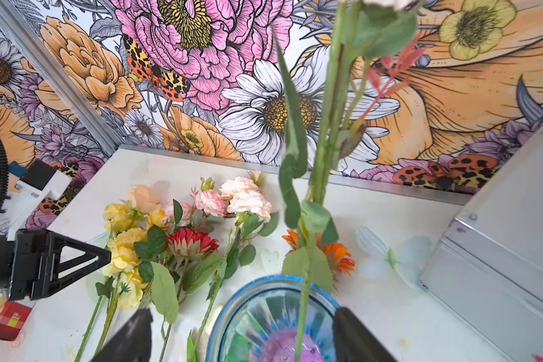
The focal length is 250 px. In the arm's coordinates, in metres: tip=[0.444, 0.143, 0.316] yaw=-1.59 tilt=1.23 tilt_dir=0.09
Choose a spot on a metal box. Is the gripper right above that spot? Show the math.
Metal box: at (533, 231)
Where the gripper would land: below the image
Gap right in the image: about 0.210 m
Gap up in the image: about 0.086 m
Image right, in the arm's axes = (cos(yaw), sin(yaw)) = (cos(-1.59), sin(-1.59)) = (-0.019, -1.000)
Image up, in the arm's axes = (-sin(yaw), cos(yaw)) = (1.000, -0.019)
Move = gap right * image right + gap up * image up = 0.210 * (-0.019, -1.000) + 0.086 * (1.000, -0.019) = (0.082, -0.212) m
Target = tip + move = (0.444, 0.143) + (0.082, -0.212) = (0.526, -0.069) m
Length of the move = sqrt(0.082^2 + (-0.212)^2) = 0.227 m
Lined up (within 0.02 m)? 0.227 >= 0.02, so no
